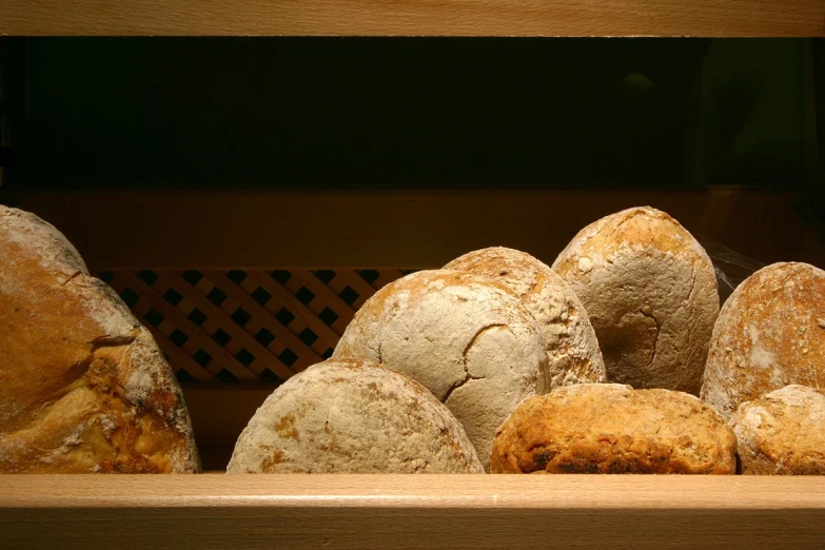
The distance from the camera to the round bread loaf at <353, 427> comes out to 1.22 m.
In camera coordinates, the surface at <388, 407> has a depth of 1.24 m.
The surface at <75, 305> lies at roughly 1.34 m from the camera.
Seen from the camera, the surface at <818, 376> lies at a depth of 1.43 m.
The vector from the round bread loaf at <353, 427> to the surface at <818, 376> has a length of 0.54 m.
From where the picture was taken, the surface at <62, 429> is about 1.29 m away.
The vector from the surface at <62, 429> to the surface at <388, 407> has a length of 0.33 m.
